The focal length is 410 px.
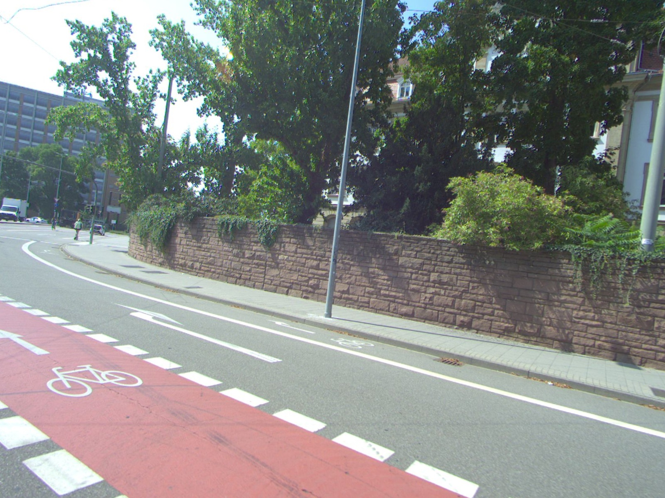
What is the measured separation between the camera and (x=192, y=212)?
17.1 meters

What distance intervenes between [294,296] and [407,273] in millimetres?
4075

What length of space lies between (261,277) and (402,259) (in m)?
5.52

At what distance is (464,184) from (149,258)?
15.9 meters

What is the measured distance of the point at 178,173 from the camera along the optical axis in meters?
33.8

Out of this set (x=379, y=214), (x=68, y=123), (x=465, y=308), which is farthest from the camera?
(x=68, y=123)

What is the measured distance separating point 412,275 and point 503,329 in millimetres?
2776

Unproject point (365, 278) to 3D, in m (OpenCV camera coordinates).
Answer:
(1.03, 0.89, 12.60)

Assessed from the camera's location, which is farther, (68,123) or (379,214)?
(68,123)

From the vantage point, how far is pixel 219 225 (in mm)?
16110

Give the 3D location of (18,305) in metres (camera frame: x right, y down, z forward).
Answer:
(-5.43, 0.94, 7.09)

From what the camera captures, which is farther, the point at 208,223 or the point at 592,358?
the point at 208,223

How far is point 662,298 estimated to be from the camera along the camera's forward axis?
28.6ft

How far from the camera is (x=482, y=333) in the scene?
10599mm

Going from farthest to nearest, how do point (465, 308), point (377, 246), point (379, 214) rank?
point (379, 214), point (377, 246), point (465, 308)

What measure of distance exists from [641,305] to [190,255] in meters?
15.4

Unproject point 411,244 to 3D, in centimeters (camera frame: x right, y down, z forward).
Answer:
(228, -13, 1182)

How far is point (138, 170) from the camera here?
28.4 metres

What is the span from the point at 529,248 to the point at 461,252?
1.67 metres

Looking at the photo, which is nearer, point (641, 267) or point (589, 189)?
point (641, 267)

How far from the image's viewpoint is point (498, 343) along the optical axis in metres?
9.45

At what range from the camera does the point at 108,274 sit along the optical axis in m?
15.1

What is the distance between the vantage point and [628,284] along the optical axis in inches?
357
